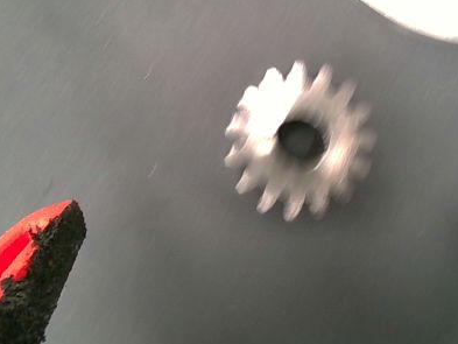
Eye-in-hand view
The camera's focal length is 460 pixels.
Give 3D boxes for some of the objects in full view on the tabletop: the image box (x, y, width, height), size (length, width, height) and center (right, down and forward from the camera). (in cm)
1. small metal gear: [225, 62, 151, 158]; [4.1, 3.8, 2.5]; [1.9, -1.0, 13.4] cm

